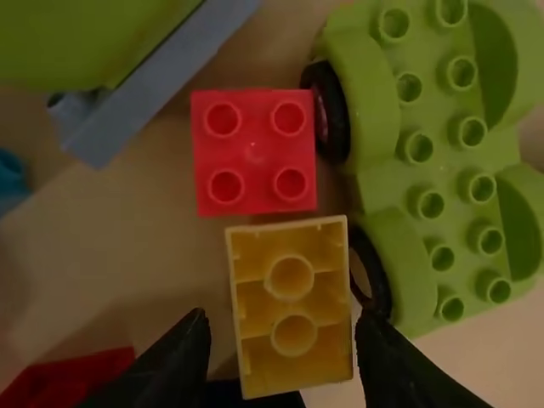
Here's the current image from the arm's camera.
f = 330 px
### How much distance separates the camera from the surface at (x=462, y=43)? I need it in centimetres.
9.2

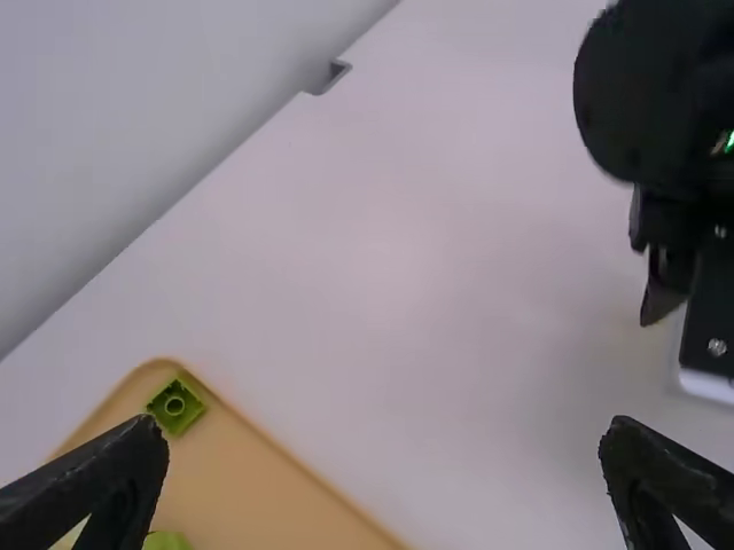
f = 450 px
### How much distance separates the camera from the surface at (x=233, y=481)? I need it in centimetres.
30.8

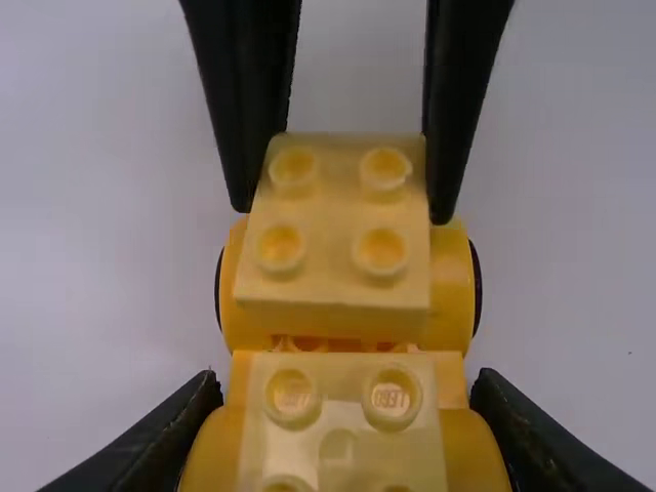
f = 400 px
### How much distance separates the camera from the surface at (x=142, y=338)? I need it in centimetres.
11.5

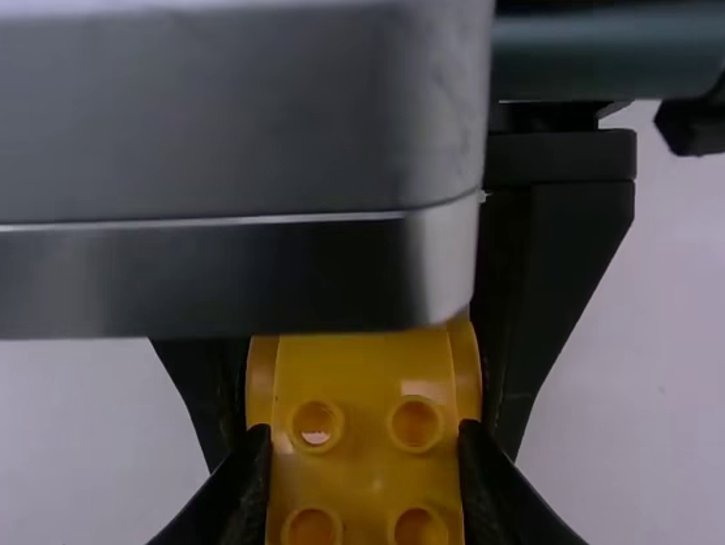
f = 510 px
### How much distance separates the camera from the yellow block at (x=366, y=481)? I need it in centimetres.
8.6

